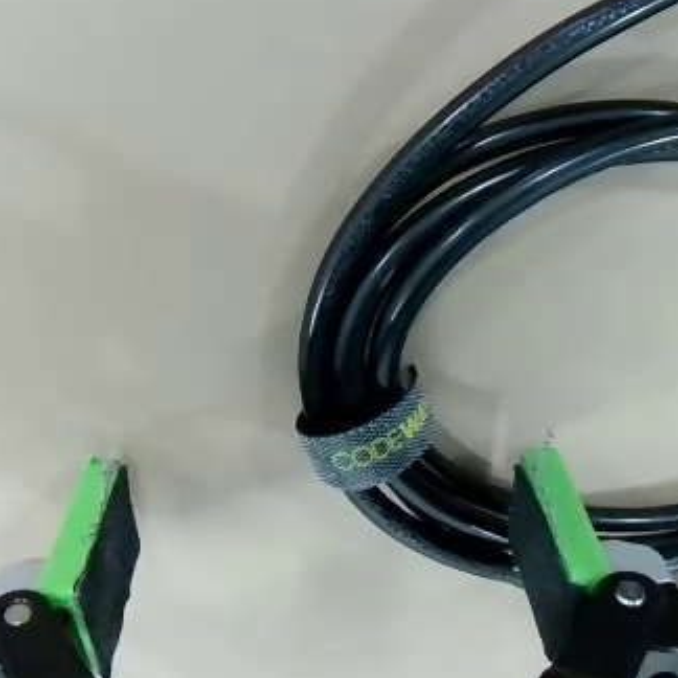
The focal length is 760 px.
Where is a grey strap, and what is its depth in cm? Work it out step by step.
Location: (360, 448)
Opposite edges: (317, 471), (430, 411)
Size in pixels = √((430 − 317)² + (471 − 411)²) = 128 px
Real size ≈ 2.3 cm
Depth = focal length × real size / size in pixels = 760 × 2.3 / 128 = 13.7 cm
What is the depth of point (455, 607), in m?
0.174
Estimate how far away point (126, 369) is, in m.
0.142
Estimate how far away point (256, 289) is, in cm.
13.7
